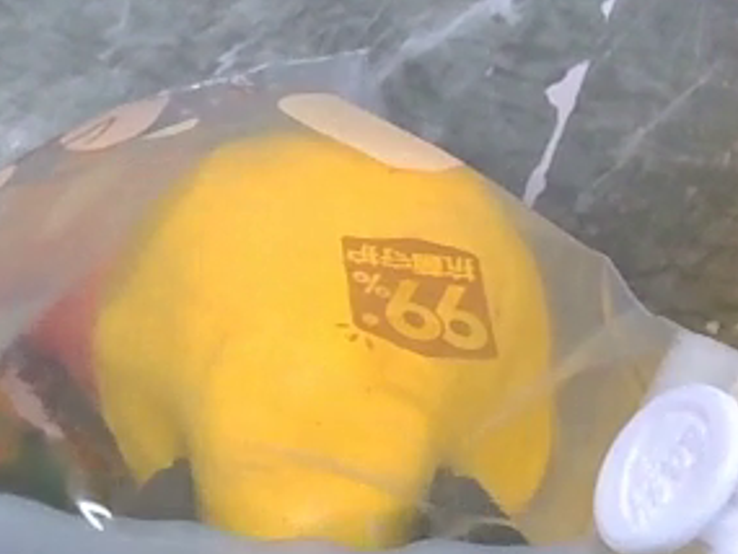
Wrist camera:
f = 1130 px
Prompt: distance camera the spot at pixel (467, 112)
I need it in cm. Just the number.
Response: 37.4

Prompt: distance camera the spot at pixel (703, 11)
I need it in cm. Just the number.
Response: 39.5

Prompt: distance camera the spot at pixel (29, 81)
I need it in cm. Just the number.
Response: 36.1

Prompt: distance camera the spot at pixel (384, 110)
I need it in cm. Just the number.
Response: 37.0

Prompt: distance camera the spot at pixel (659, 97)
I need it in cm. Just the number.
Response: 38.3

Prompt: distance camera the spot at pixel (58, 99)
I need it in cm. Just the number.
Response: 36.0

